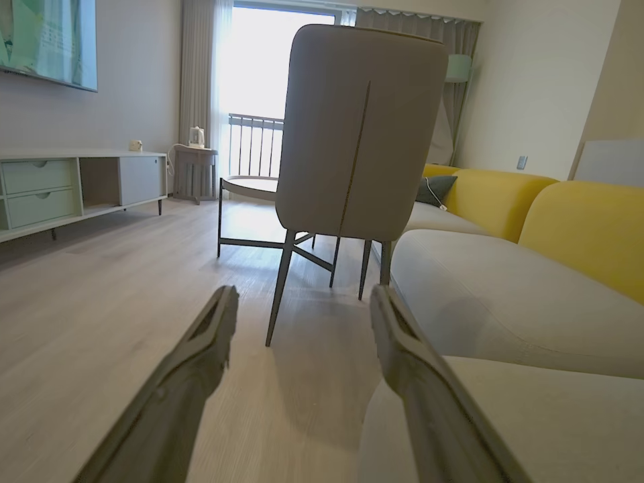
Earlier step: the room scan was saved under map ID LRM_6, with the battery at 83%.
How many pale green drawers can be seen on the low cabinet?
Two drawers

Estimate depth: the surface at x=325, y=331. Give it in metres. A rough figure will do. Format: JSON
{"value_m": 1.22}

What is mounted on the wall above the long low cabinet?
A flat screen

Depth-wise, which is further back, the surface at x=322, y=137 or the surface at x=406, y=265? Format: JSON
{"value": "surface at x=406, y=265"}

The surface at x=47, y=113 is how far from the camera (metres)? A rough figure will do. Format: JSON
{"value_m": 1.95}

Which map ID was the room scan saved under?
The room scan was saved under map ID LRM_6.

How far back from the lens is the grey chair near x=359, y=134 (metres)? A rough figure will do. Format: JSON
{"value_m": 0.85}

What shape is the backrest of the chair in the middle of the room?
Rectangular

